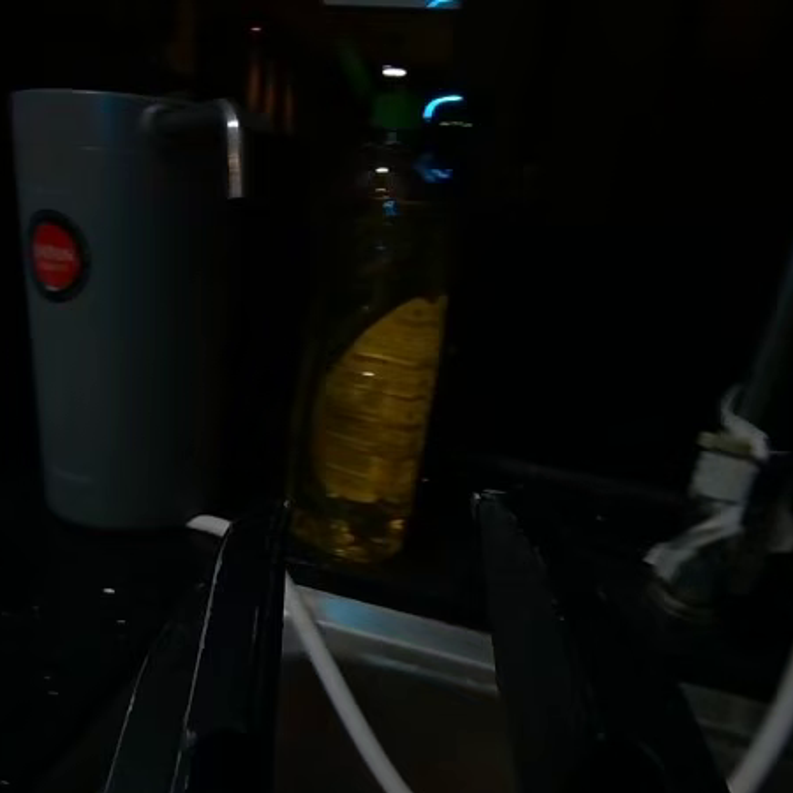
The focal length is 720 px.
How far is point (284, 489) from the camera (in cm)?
45.8
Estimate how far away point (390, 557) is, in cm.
43.2
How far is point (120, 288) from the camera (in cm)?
37.7
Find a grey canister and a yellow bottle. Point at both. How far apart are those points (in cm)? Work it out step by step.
Grey canister: at (127, 177), depth ≈ 35.8 cm
Yellow bottle: at (370, 369), depth ≈ 41.7 cm
Gap in the image plane ≈ 15.6 cm
Depth gap = 41.7 - 35.8 = 5.9 cm
Straight-line distance = √(gap in the image plane² + depth gap²) = √(15.6² + 5.9²) = 16.7 cm
